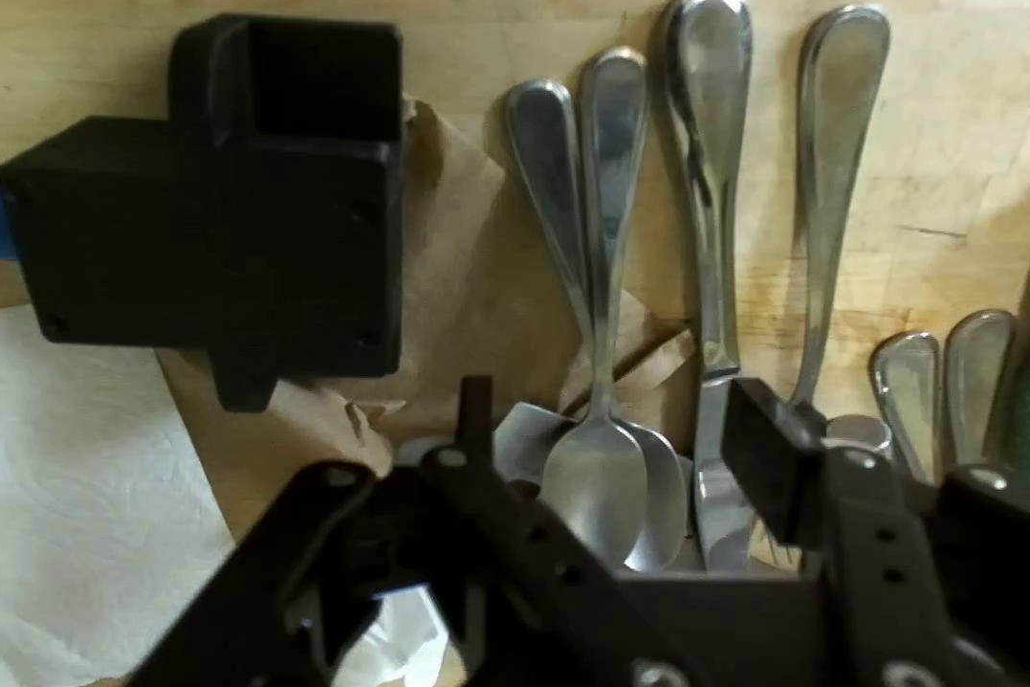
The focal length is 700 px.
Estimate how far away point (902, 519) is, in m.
0.098
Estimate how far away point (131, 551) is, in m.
0.252
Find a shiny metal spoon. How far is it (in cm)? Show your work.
Position in the image: (907, 355)
Endpoints: (879, 407), (940, 405)
Size in pixels = sqrt((940 - 879)**2 + (407 - 405)**2) = 61 px
Actual size ~ 2.3 cm
Distance from the camera = focal length * actual size / size in pixels = 700 * 2.3 / 61 = 26.4 cm
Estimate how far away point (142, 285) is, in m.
0.164
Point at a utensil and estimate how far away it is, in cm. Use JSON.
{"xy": [983, 334], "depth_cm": 24.5}
